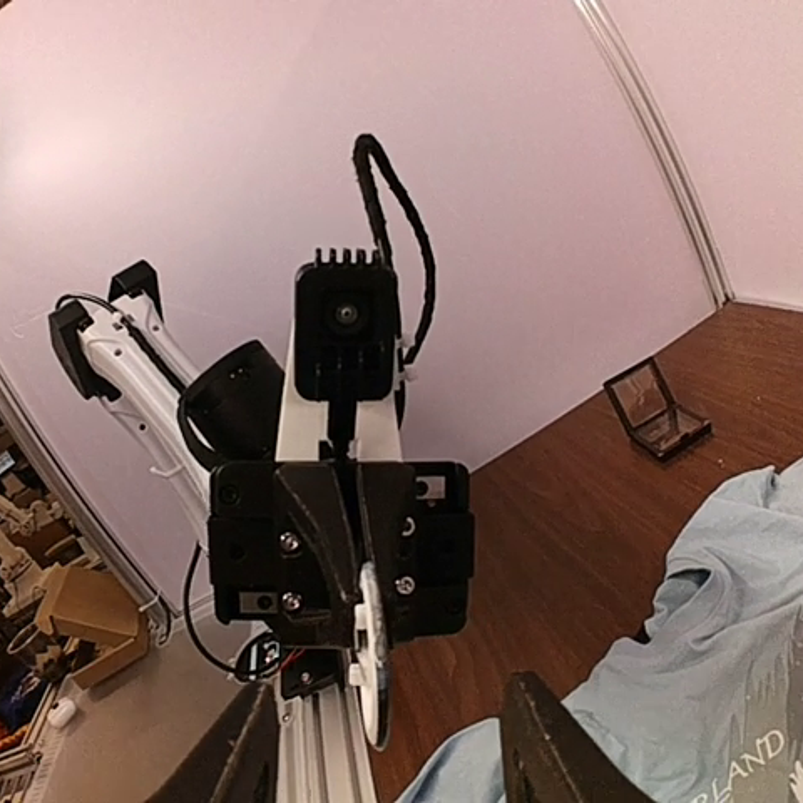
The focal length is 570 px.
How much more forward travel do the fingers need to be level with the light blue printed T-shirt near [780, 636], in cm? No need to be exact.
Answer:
Approximately 14 centimeters
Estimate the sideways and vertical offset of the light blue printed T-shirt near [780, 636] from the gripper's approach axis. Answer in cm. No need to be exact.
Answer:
Right by 26 centimeters, down by 18 centimeters
